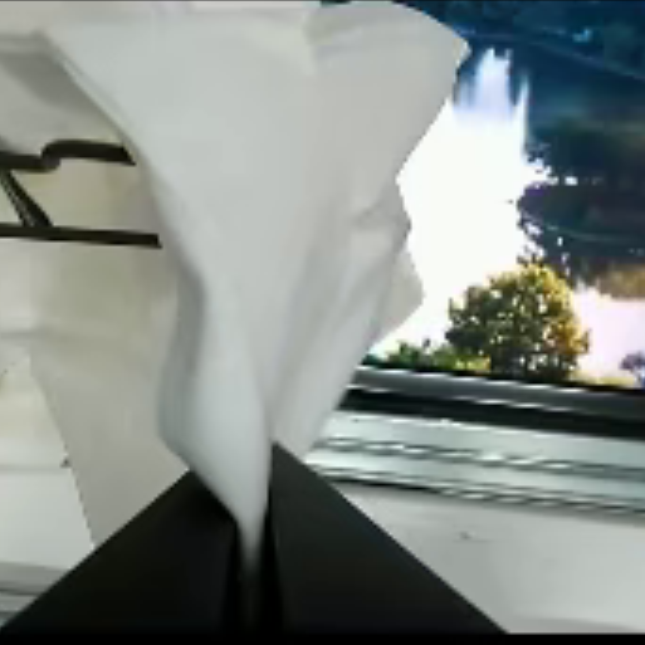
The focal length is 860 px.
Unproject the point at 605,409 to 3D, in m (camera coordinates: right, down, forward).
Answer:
(0.146, 0.045, 0.462)

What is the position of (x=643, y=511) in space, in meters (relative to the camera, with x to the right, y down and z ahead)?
(0.170, 0.101, 0.474)

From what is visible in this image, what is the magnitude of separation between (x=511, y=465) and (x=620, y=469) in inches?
2.22

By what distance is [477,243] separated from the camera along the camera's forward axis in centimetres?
44.4

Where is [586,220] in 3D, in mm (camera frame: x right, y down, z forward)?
(129, -50, 441)

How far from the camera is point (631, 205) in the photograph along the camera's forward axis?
44.0 centimetres

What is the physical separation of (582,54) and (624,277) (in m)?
0.11

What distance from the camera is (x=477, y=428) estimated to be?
46.4cm

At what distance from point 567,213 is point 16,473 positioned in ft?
1.03

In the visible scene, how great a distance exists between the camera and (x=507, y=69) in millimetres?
425

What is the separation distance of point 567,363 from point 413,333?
0.08m

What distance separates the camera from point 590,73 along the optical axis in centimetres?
42.6

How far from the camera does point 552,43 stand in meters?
0.42

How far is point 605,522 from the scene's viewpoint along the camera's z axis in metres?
0.47

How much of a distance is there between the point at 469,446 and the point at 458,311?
0.243 ft

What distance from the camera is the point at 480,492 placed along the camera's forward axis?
1.544 ft

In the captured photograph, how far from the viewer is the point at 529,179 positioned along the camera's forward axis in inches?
17.19

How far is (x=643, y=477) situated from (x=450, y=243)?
0.16 metres
